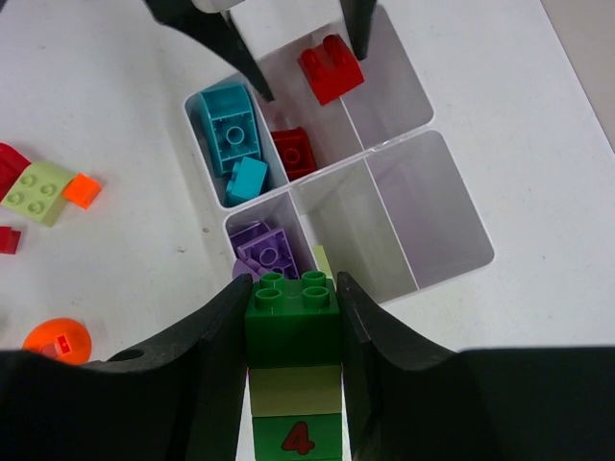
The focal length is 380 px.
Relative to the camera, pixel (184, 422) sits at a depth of 6.5 cm.
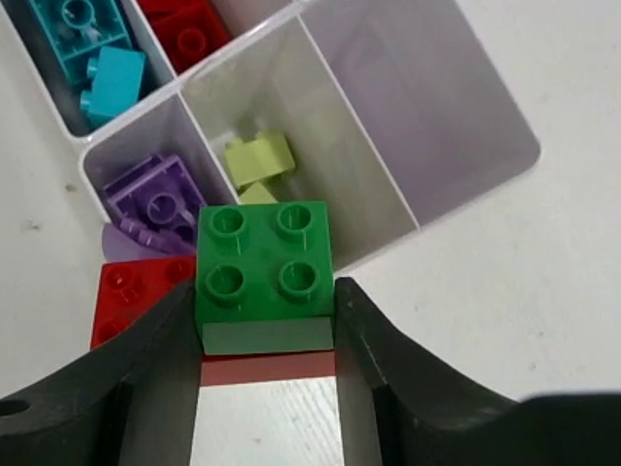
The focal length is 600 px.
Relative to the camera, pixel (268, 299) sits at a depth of 13.7 cm.
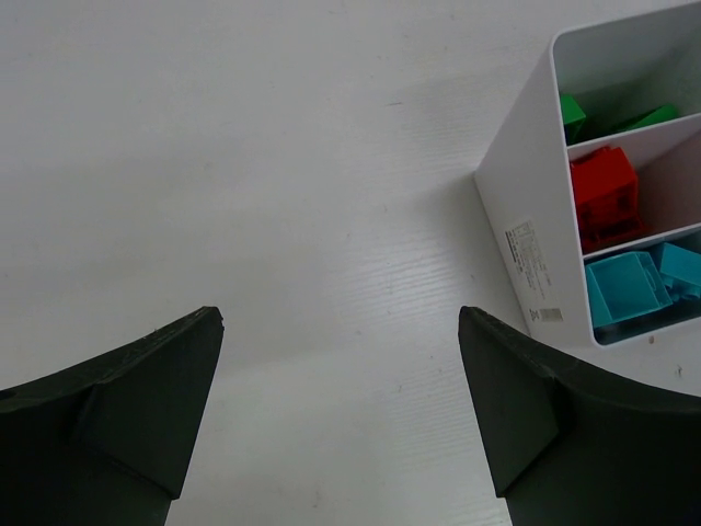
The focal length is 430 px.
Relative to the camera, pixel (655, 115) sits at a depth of 23.7 cm.
